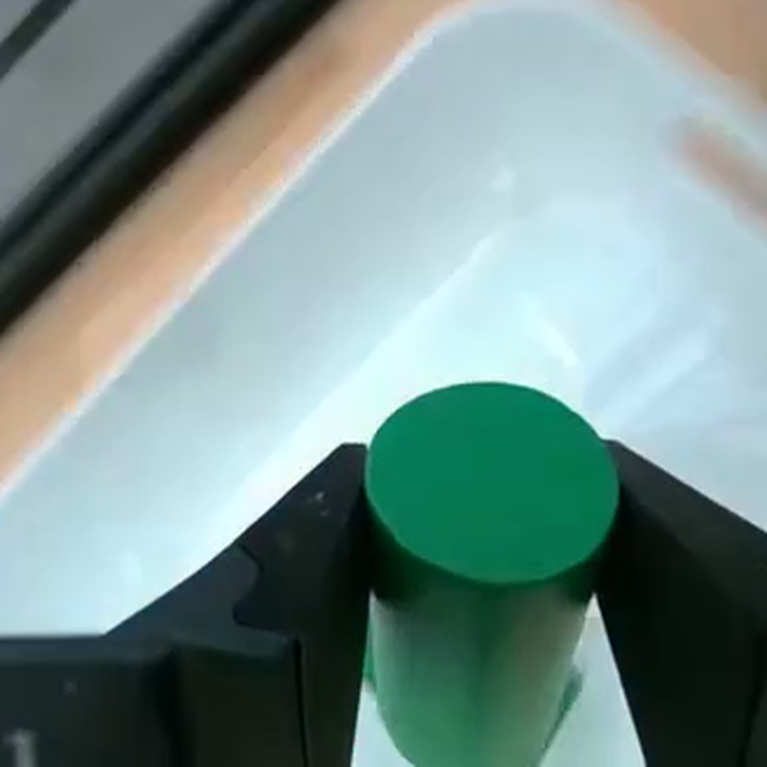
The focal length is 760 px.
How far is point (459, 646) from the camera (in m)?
0.084
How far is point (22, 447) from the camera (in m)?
0.257
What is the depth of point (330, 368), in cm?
20.9
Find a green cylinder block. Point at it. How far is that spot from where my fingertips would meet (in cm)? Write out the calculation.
Where the fingertips would meet: pixel (471, 487), depth ≈ 11.0 cm
Green cylinder block: pixel (492, 499), depth ≈ 8.1 cm
Ahead = object depth - fingertip depth = 8.1 - 11.0 = -2.9 cm
Right of the fingertips ≈ 0.0 cm
Down from the fingertips ≈ -0.4 cm
Total distance = √(ahead² + right² + down²) = √((-2.9)² + 0.0² + (-0.4)²) = 2.9 cm
